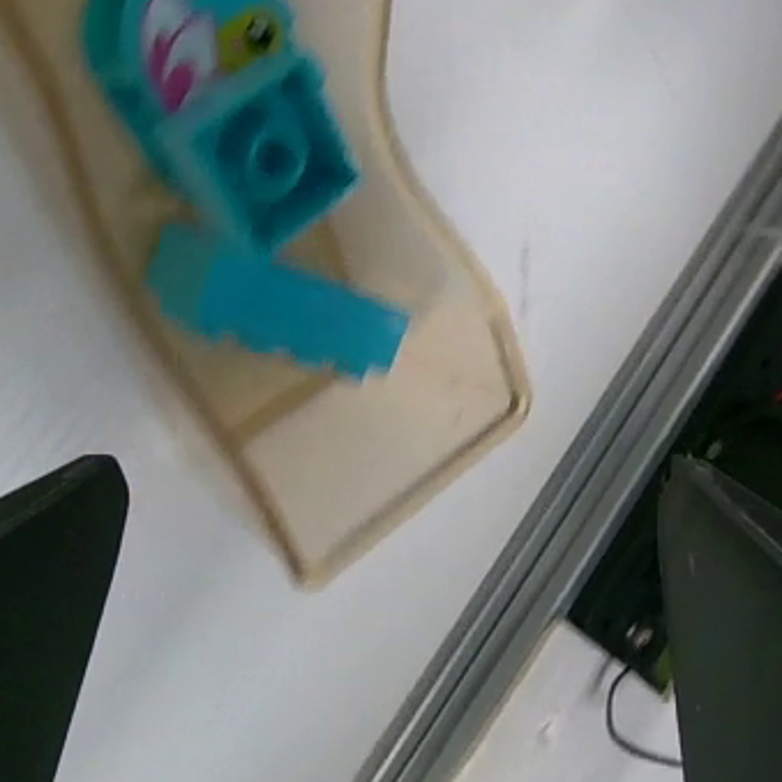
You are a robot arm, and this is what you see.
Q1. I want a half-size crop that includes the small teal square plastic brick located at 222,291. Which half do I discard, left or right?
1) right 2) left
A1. 1)

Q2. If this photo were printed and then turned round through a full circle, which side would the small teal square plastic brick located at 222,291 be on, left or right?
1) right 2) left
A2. 2)

